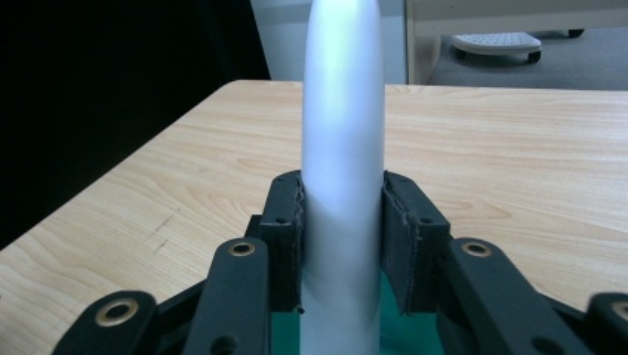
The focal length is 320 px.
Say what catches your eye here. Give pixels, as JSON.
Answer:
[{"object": "cup", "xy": [393, 317]}]

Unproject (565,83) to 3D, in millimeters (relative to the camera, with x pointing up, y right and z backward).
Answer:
(409, 1097, -1392)

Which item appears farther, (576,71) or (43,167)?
(576,71)

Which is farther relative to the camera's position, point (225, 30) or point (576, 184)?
point (225, 30)

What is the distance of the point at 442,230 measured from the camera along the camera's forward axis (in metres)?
0.07

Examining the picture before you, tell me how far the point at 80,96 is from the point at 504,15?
142.1 cm

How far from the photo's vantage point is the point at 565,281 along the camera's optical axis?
0.18 metres

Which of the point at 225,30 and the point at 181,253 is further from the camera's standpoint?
the point at 225,30

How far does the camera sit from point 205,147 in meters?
0.38

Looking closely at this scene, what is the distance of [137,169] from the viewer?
372 millimetres

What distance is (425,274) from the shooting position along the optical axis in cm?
7.4

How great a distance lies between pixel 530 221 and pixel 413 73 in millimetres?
1296

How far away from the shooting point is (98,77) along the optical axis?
38.98 inches

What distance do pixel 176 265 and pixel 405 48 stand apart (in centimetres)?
131.0

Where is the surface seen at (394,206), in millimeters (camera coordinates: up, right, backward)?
(-8, 21, -84)

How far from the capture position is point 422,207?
7.9 cm

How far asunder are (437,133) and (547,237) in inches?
5.40

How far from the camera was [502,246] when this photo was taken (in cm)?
20.8
